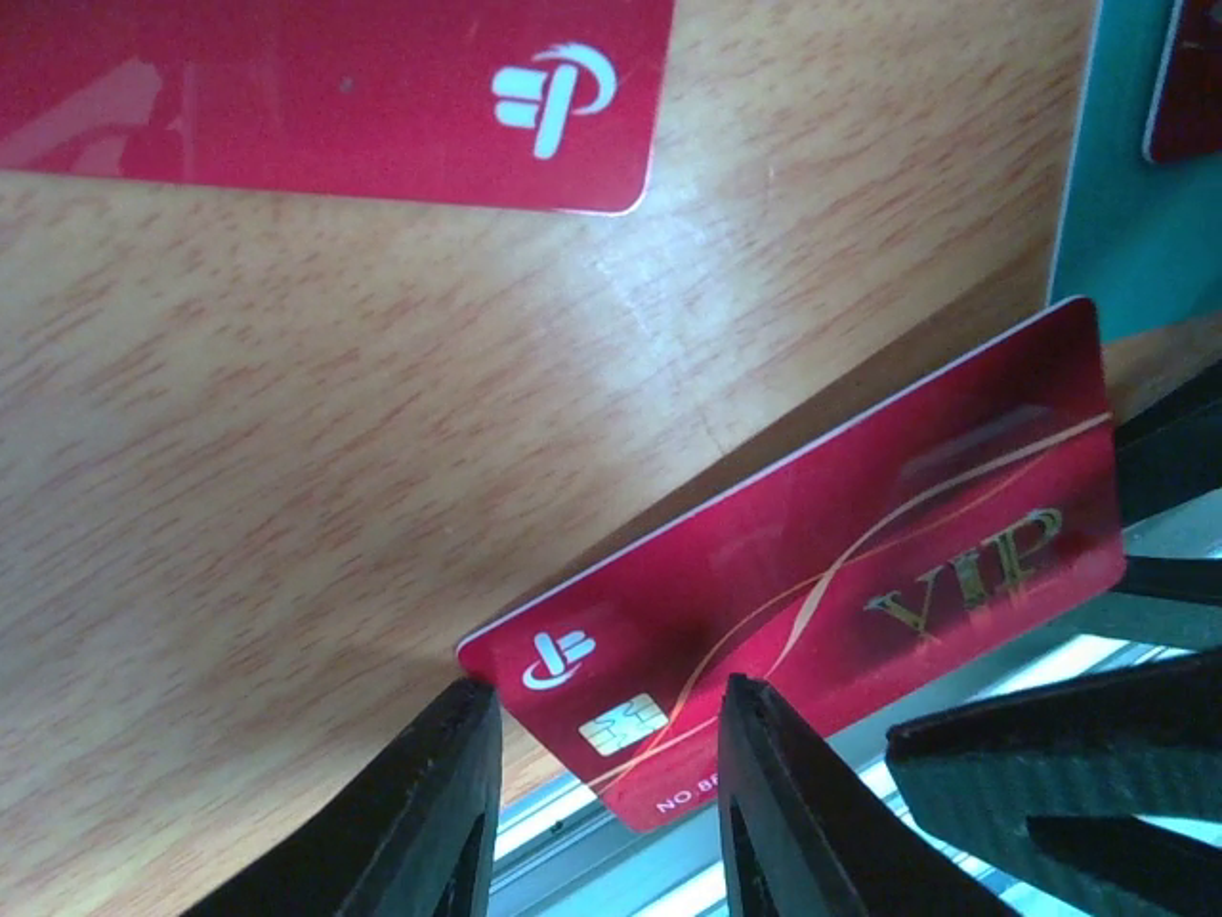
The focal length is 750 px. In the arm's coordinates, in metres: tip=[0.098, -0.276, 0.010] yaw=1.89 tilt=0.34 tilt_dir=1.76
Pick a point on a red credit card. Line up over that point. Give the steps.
Red credit card: pixel (948, 520)
Spot straight below the gripper: (599, 694)
Offset right in the picture ≈ 0.048 m
Offset up in the picture ≈ 0.020 m
Picture right, in the arm's axes = (cos(yaw), sin(yaw)) = (cos(1.89), sin(1.89)) = (-0.314, 0.949)
Picture up, in the arm's axes = (-sin(yaw), cos(yaw)) = (-0.949, -0.314)
Move = offset right · picture right + offset up · picture up = 0.048 · (-0.314, 0.949) + 0.020 · (-0.949, -0.314) = (-0.034, 0.039) m
Target = tip + move = (0.098, -0.276) + (-0.034, 0.039) = (0.064, -0.237) m
Length of the move = √((-0.034)² + 0.039²) = 0.052 m
Lined up already (within 0.02 m)? 0.052 ≥ 0.02, so no
